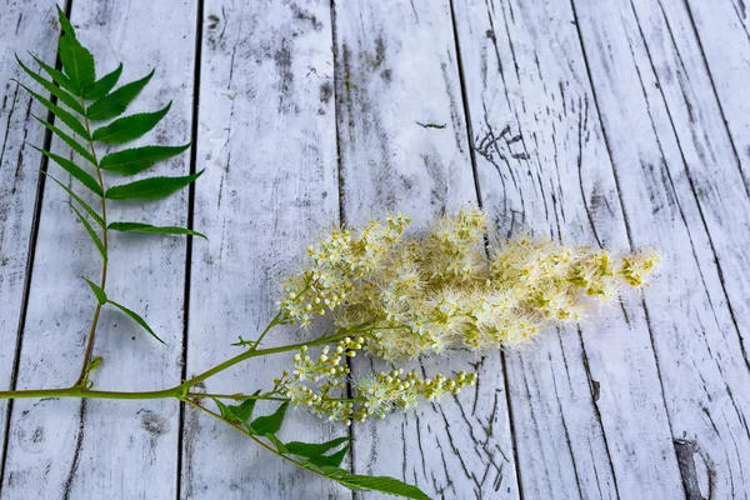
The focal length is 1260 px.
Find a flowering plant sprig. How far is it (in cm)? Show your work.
Pixel: (433, 306)
Edge pixels: (275, 381), (658, 254)
Span in pixels = sqrt((658 - 275)^2 + (381 - 254)^2) = 404 px
True span: about 20.1 cm
Distance from the camera = focal length * true span / span in pixels = 1260 * 20.1 / 404 = 62.7 cm
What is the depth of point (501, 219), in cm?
69.3
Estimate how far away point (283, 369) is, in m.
0.648
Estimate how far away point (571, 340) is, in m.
0.663
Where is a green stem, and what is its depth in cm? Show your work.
Pixel: (104, 261)
Edge pixels: (81, 96), (81, 386)
Span in pixels = 386 - 96 = 290 px
True span: about 14.1 cm
Distance from the camera = focal length * true span / span in pixels = 1260 * 14.1 / 290 = 61.3 cm
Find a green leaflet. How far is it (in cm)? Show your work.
Pixel: (150, 188)
Edge pixels: (105, 195), (199, 176)
Span in pixels = sqrt((199 - 105)^2 + (195 - 176)^2) = 96 px
True span: about 5.1 cm
Distance from the camera = focal length * true span / span in pixels = 1260 * 5.1 / 96 = 66.9 cm
